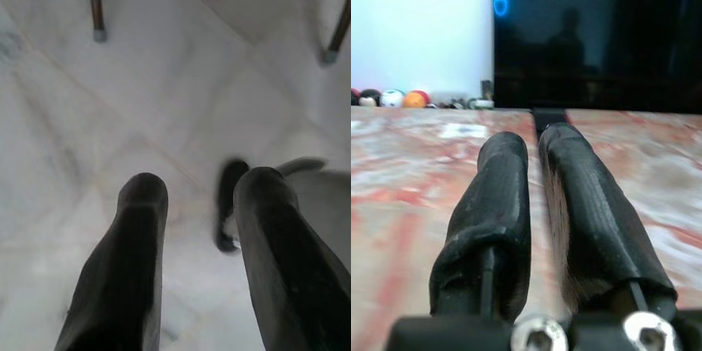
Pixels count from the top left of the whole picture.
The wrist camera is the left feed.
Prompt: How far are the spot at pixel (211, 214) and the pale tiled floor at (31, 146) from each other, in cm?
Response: It's about 40.0 centimetres.

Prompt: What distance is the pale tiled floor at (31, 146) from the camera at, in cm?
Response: Its depth is about 63.8 centimetres.

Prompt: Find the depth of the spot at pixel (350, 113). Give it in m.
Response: Depth: 0.566 metres.

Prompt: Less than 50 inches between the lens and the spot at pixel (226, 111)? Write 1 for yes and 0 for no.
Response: 1

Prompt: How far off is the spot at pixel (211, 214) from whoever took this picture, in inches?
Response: It's roughly 24.1 inches from the lens.

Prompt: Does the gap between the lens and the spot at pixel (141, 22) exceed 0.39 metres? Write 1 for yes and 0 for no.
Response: 1

